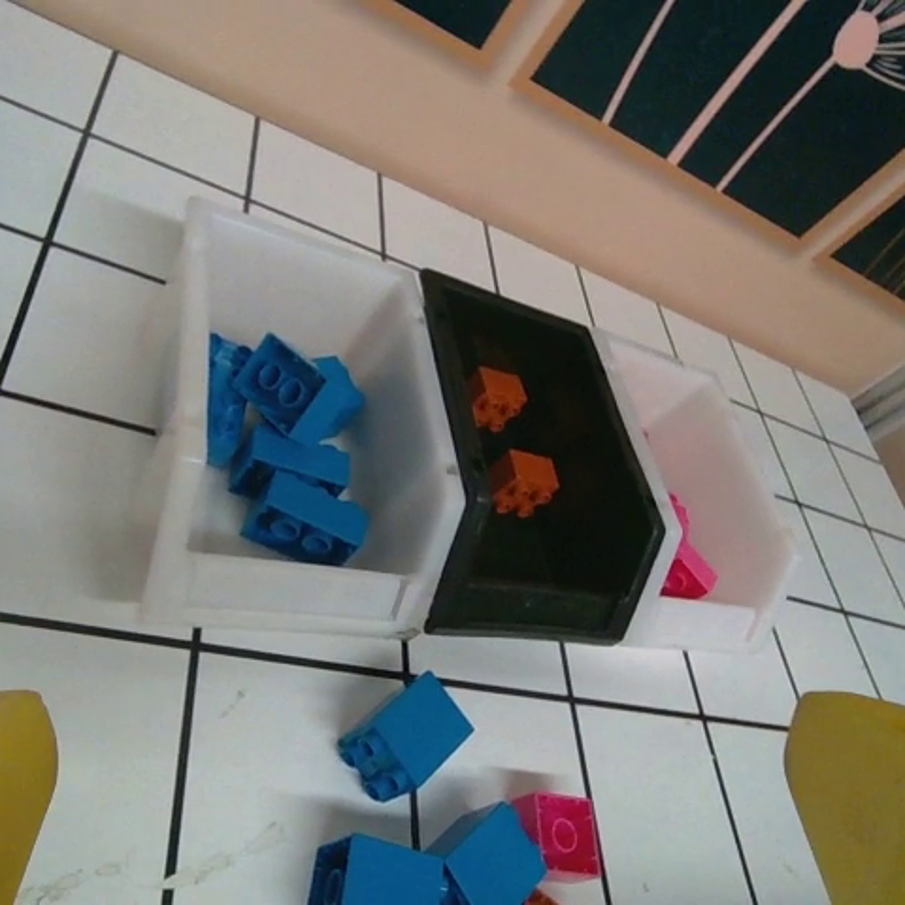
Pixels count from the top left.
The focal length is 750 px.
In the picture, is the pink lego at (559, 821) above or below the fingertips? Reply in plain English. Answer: In the picture, the pink lego at (559, 821) is below the fingertips.
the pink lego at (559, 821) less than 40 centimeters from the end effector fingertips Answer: Yes
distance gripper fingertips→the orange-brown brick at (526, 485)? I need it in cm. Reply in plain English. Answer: Straight-line range from the fingertips to the orange-brown brick at (526, 485): 32.5 centimeters.
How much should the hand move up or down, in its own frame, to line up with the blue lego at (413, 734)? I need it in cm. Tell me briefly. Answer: Go 16.0 centimeters down.
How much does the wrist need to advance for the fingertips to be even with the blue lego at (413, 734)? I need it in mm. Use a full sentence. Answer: Projected onto the approach axis, the distance from the fingertips to the blue lego at (413, 734) comes to 149 millimeters.
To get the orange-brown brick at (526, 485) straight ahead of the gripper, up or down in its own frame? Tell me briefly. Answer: It's down.
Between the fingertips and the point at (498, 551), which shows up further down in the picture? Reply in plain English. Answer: In the picture, the fingertips appear further down.
